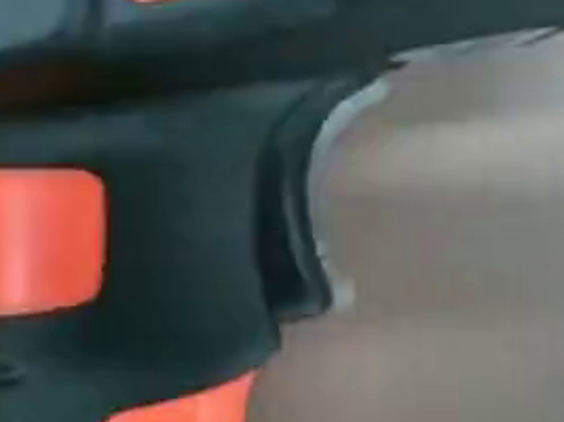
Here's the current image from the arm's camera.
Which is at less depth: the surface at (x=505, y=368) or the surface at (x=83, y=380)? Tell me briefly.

The surface at (x=83, y=380) is nearer.

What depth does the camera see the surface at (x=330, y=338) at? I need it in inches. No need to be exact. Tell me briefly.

Around 7 inches.

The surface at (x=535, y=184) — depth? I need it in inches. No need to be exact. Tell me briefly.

Approximately 7 inches.

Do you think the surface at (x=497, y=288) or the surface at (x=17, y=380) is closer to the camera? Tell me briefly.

That's the surface at (x=17, y=380).

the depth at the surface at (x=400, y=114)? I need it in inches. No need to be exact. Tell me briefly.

It's about 7 inches away.

